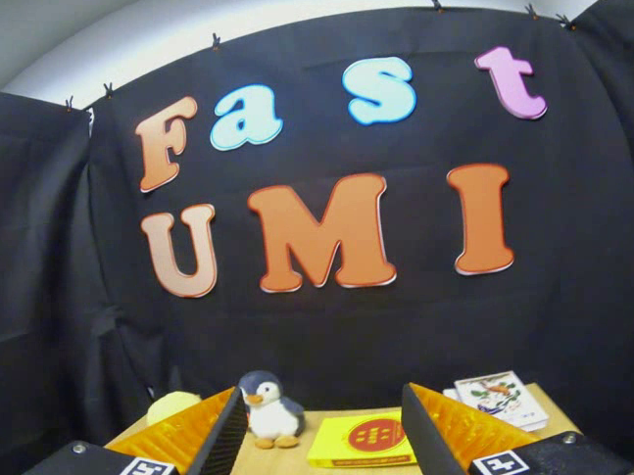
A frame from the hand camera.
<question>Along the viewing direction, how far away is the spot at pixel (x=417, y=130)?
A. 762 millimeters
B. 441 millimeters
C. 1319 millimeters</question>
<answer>A</answer>
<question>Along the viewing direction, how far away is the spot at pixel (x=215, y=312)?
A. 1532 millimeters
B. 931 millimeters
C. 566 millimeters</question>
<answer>B</answer>
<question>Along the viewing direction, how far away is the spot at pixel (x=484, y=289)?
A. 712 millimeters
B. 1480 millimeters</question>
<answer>A</answer>
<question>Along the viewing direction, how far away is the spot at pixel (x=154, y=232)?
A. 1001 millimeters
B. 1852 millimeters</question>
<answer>A</answer>
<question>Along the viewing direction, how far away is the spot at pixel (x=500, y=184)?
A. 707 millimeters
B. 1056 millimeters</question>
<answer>A</answer>
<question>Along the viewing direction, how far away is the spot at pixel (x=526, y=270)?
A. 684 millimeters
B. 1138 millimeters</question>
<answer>A</answer>
